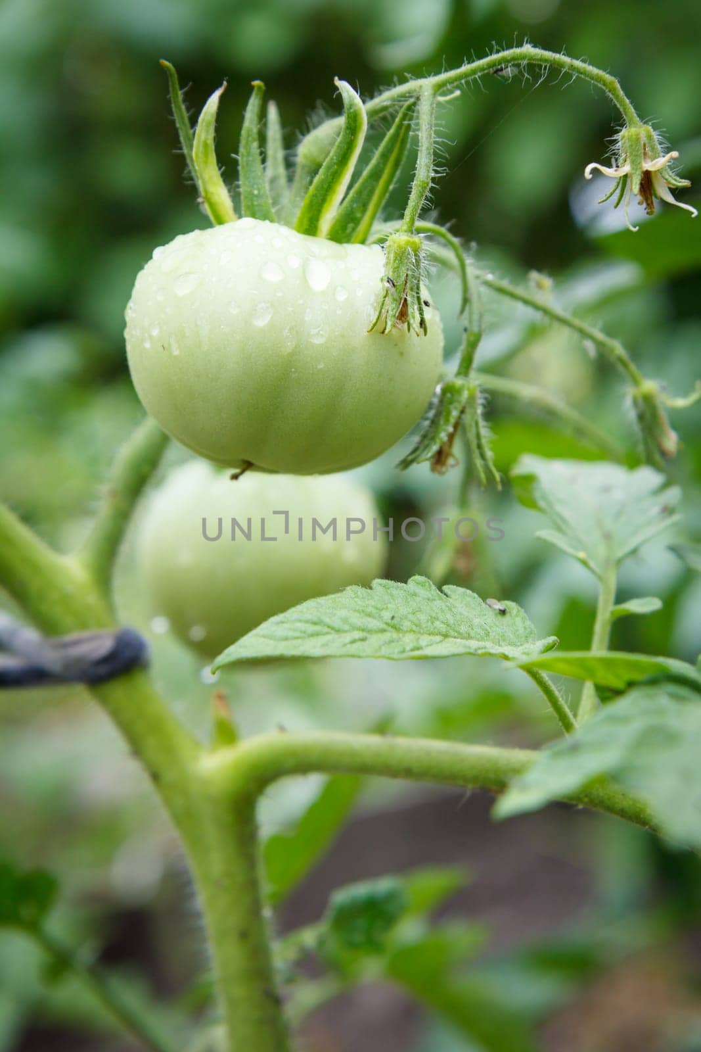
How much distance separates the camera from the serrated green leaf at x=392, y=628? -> approximately 260 mm
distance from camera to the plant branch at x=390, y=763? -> approximately 302 mm
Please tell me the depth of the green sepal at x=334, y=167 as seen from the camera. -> approximately 280 mm
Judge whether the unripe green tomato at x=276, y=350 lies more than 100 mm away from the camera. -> yep
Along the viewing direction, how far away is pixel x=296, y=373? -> approximately 277 mm
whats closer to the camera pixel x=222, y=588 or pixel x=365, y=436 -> pixel x=365, y=436
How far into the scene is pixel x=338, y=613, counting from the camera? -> approximately 259 mm
